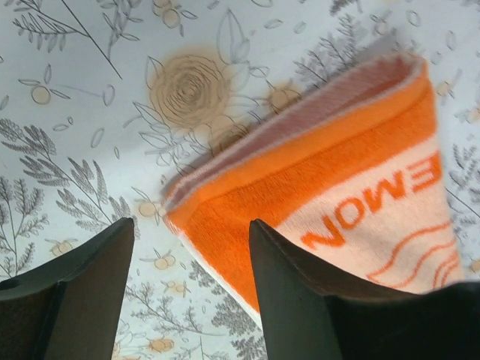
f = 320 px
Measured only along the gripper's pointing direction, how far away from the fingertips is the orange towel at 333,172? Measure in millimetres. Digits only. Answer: 49
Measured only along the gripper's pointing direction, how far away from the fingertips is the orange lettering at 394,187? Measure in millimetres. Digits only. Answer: 53
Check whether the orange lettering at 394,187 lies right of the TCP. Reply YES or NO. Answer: YES
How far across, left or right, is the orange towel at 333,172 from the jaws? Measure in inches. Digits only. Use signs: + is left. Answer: -3.4
